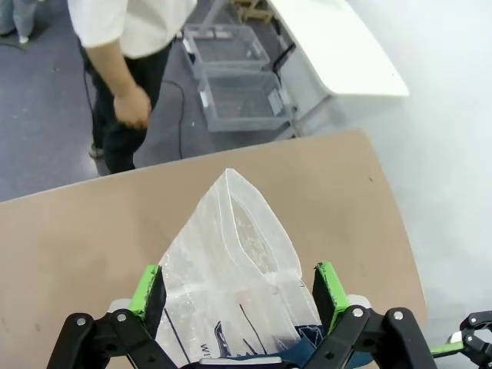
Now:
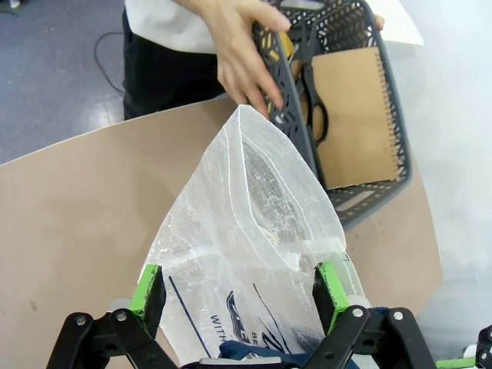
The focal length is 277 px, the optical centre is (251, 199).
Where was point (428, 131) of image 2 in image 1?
[413, 176]
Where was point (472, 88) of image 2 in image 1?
[454, 131]
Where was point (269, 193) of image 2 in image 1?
[247, 235]
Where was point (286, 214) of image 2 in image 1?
[260, 252]
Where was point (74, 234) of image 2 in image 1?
[80, 267]
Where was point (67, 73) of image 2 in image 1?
[70, 115]
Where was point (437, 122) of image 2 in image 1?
[421, 168]
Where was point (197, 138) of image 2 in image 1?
[192, 188]
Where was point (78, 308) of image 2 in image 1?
hidden
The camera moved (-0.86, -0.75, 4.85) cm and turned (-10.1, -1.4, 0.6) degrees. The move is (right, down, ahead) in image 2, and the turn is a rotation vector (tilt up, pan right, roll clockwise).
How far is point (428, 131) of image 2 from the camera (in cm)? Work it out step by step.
Match in image 1: (413, 176)
Lens distortion: too large to triangulate
Depth by eye ≈ 102.7 cm
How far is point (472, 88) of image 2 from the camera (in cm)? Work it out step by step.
Match in image 1: (454, 131)
Lens distortion: too large to triangulate
Depth by eye ≈ 78.6 cm
